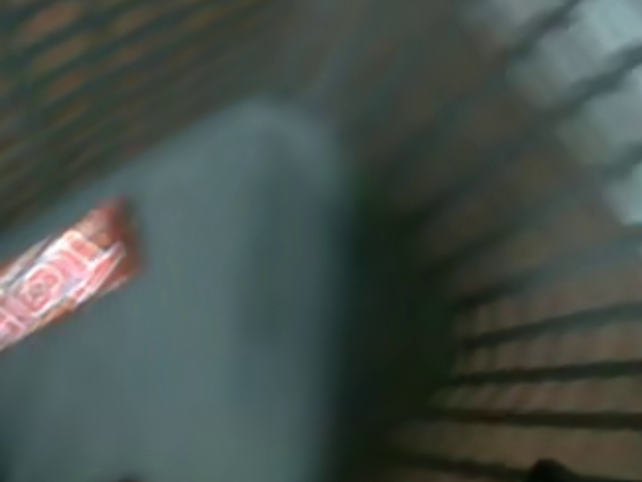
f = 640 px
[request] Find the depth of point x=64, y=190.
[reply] About 361 millimetres.
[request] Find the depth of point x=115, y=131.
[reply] About 346 millimetres.
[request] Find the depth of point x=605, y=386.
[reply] About 301 millimetres.
